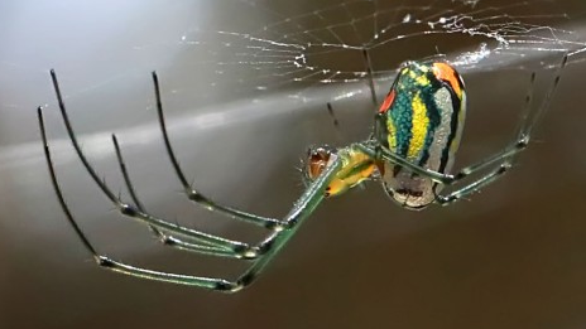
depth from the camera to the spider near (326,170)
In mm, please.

57 mm

